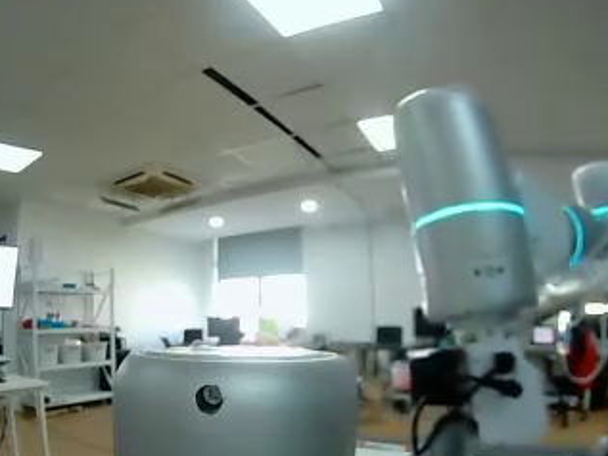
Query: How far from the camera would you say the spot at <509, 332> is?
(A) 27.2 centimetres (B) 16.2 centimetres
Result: (A)
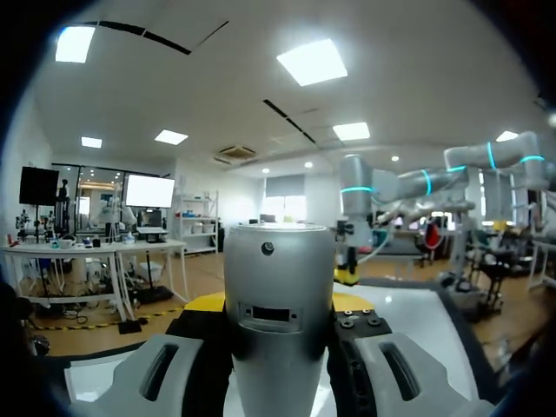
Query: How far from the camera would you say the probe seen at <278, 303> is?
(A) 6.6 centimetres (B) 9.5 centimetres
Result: (A)
